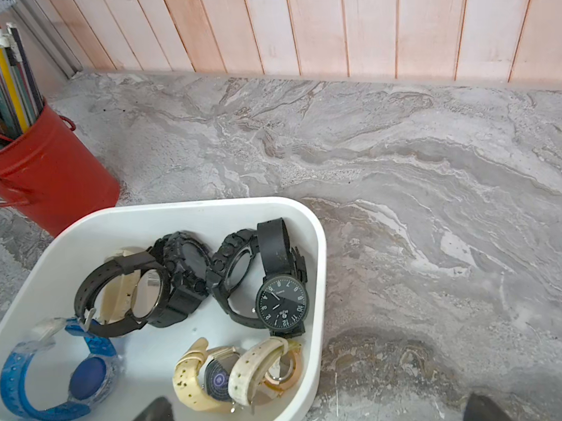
Answer true or false: in the wrist camera view, the gripper is to the right of the blue watch at pixel column 87, row 377. true
If the right side of the image is trimmed away right up to the gripper, is the red pencil cup at pixel column 51, row 186 removed? no
